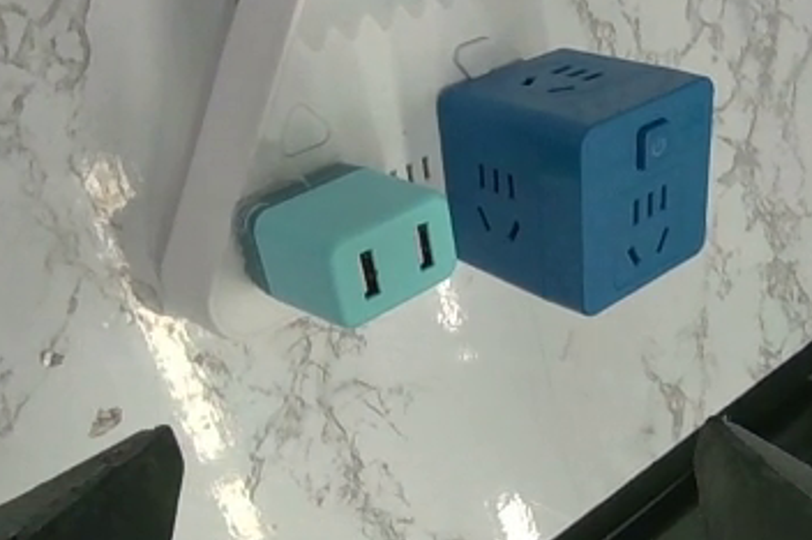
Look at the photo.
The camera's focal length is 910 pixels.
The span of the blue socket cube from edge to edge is 3.2 inches.
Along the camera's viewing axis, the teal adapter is 8.5 inches out.
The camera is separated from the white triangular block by 9.5 inches.
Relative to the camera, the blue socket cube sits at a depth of 9.6 inches.
